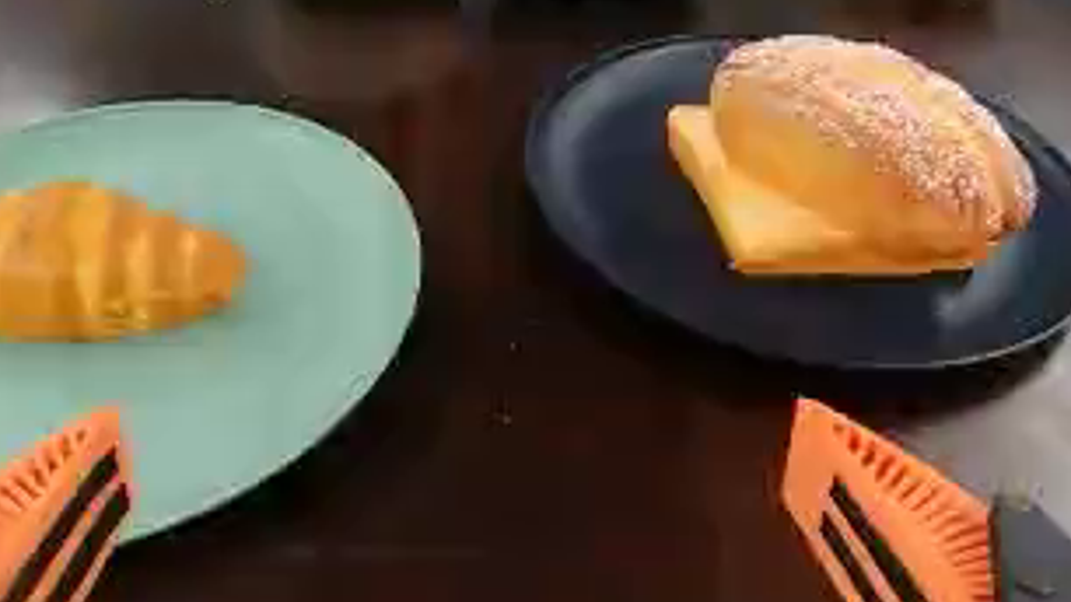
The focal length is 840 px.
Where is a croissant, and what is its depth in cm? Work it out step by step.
Location: (57, 264)
Opposite edges: (64, 183), (64, 337)
Size in the image = 337 - 183 = 154 px
Physical size ≈ 6.1 cm
Distance from the camera = focal length · physical size / size in the image = 840 · 6.1 / 154 = 33.3 cm
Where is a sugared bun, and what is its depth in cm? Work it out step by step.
Location: (852, 127)
Opposite edges: (731, 56), (1016, 227)
Size in the image = √((1016 - 731)² + (227 - 56)²) = 332 px
Physical size ≈ 13.1 cm
Distance from the camera = focal length · physical size / size in the image = 840 · 13.1 / 332 = 33.1 cm
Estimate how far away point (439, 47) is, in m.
0.516
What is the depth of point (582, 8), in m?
0.556
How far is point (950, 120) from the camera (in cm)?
31.5
